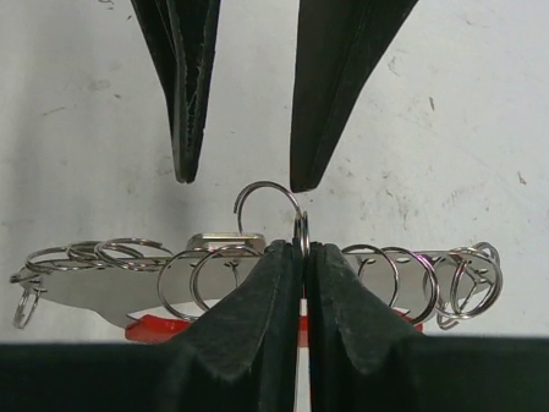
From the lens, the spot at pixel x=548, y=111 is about 0.455 m away.
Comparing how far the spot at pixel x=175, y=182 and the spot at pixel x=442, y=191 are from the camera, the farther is the spot at pixel x=442, y=191.
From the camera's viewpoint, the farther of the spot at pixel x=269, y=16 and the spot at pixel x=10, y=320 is the spot at pixel x=269, y=16.
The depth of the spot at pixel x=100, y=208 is 0.268 m.
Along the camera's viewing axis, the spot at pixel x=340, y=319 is 0.089 m out.
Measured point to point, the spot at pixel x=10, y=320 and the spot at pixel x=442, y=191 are 0.268 m apart.
